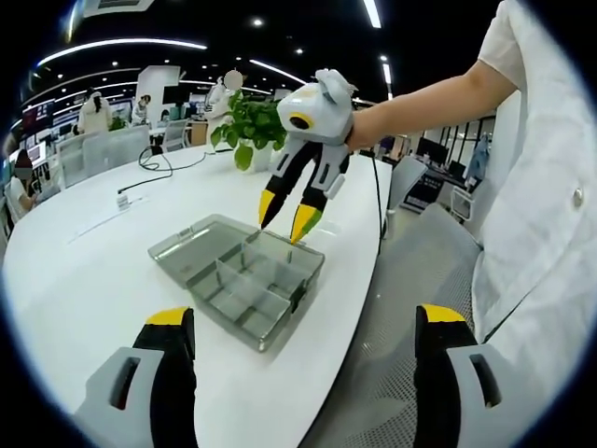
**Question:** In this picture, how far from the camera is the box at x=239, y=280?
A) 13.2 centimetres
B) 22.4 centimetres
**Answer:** B) 22.4 centimetres

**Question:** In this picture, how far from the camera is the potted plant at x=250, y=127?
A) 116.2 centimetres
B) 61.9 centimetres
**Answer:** B) 61.9 centimetres

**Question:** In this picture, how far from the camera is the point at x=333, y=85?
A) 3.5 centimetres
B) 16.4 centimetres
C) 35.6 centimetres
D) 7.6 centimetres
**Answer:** B) 16.4 centimetres

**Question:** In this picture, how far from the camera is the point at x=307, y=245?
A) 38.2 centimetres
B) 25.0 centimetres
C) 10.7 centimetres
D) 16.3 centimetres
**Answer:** A) 38.2 centimetres

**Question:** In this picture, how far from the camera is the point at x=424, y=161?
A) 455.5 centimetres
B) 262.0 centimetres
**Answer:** B) 262.0 centimetres

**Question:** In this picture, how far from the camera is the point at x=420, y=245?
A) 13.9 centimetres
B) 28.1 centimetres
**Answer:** B) 28.1 centimetres

